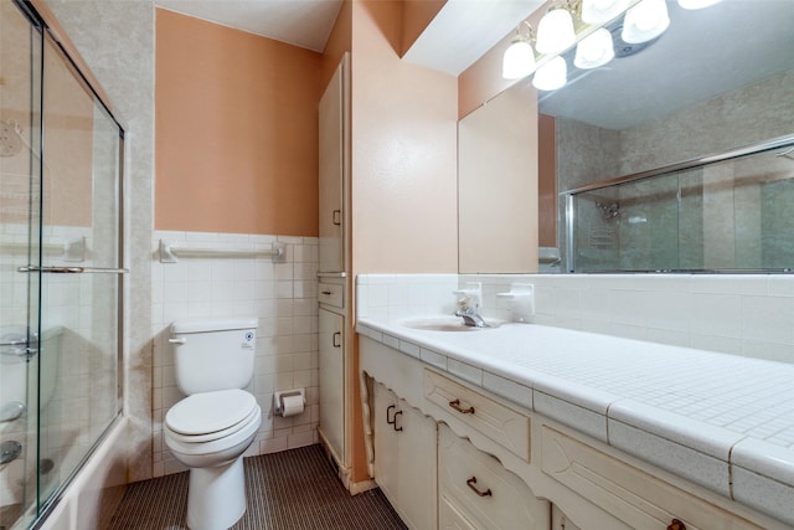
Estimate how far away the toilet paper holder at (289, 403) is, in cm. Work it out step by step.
Edge pixels: (273, 402), (305, 402)
Actual span ≈ 18.2 cm
Span in the image = 305 - 273 = 32 px
Focal length ≈ 350 px
Distance from the camera = focal length · actual span / span in the image = 350 · 18.2 / 32 = 199.1 cm
